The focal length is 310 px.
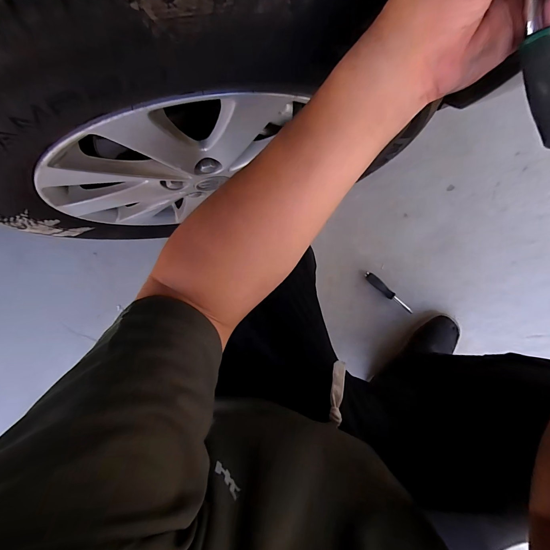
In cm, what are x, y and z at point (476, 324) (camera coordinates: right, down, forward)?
(51.2, 12.5, 79.3)

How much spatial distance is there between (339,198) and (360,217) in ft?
1.993

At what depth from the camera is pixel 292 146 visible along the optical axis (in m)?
0.220

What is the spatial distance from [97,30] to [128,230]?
1.677 ft

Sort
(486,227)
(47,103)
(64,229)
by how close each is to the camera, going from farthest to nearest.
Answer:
1. (486,227)
2. (64,229)
3. (47,103)

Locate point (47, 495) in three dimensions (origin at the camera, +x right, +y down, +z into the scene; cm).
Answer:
(-9.6, 9.3, 12.6)

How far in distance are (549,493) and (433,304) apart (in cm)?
55.6

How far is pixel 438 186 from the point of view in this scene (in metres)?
0.819

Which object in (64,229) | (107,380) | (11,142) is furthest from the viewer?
(64,229)

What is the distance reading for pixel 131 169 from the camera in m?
0.388

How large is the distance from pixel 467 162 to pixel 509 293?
34.8 centimetres

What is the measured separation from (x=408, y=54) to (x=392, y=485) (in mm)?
379

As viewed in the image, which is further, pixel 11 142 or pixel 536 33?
pixel 11 142

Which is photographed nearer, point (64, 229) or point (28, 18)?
point (28, 18)

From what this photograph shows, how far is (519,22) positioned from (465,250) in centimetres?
70.8

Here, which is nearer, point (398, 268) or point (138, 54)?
point (138, 54)

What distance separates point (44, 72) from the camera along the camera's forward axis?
0.195m

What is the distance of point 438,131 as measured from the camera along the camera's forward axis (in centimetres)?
79.7

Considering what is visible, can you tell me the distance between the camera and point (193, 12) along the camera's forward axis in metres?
0.184

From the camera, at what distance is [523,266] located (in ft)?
2.502

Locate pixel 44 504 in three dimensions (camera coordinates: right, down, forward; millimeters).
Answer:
(-95, 95, 123)

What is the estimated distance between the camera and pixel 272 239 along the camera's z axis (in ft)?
0.768

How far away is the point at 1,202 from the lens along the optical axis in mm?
360
